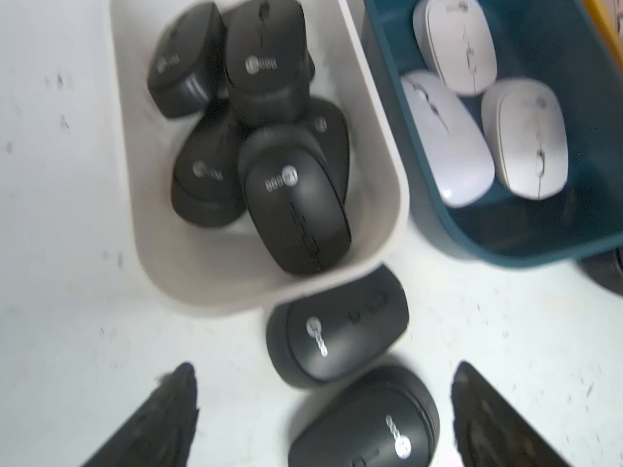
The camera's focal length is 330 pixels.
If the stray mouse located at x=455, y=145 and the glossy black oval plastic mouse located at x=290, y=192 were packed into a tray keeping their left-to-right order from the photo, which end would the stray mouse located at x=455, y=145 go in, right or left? right
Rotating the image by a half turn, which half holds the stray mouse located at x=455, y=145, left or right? left
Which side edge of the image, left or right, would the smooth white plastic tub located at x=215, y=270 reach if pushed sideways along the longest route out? right
